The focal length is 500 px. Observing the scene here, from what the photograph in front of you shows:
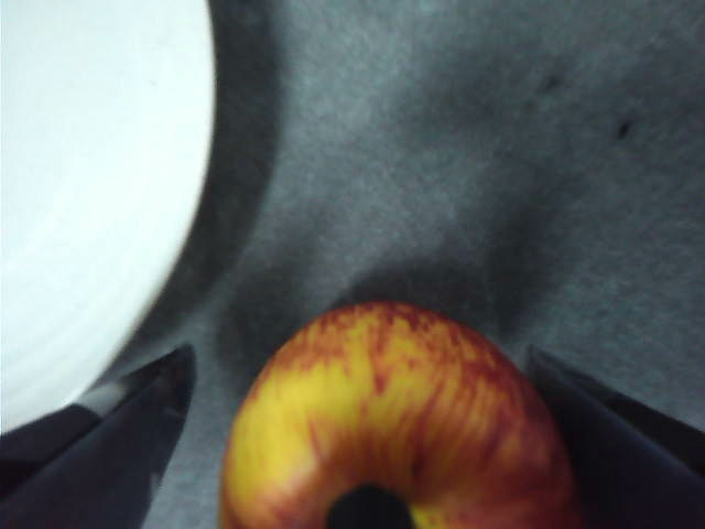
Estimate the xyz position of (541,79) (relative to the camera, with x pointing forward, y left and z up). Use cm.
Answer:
(14.0, -5.1, 5.2)

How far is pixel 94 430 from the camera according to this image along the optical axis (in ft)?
0.29

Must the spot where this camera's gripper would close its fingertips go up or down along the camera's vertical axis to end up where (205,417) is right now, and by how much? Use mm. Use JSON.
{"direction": "down", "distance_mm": 18}

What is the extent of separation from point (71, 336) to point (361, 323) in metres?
0.08

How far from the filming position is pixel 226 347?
142 millimetres

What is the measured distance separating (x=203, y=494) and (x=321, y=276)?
72 mm

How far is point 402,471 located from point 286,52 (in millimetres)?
112

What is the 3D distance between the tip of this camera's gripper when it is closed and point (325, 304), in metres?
0.02

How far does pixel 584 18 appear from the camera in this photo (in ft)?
0.46

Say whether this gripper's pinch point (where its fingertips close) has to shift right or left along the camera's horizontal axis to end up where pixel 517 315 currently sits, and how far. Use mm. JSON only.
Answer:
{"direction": "right", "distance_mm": 45}

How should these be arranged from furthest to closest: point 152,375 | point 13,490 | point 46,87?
point 46,87, point 152,375, point 13,490

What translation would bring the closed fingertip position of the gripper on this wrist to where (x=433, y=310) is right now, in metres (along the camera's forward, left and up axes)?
(0.009, -0.021, 0.012)

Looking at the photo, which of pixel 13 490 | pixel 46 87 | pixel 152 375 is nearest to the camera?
pixel 13 490

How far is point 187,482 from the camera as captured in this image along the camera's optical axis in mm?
143

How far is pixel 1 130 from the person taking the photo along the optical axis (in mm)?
131

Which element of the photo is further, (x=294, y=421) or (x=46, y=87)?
(x=46, y=87)

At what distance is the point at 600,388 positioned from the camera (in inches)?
4.22

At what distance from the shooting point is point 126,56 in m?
0.13

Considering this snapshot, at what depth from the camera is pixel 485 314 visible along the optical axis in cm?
14.4

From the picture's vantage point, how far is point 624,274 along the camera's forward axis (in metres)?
0.14

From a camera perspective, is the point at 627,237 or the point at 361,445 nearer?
the point at 361,445

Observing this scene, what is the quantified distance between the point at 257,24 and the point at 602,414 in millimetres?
128

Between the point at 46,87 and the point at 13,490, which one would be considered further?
the point at 46,87

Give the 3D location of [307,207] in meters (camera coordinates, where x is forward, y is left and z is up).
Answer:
(0.140, 0.015, 0.016)

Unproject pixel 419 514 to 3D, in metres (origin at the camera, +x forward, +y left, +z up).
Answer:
(0.077, -0.009, -0.039)

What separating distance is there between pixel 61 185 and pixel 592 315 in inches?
5.93

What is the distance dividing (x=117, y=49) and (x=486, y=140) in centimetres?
10.0
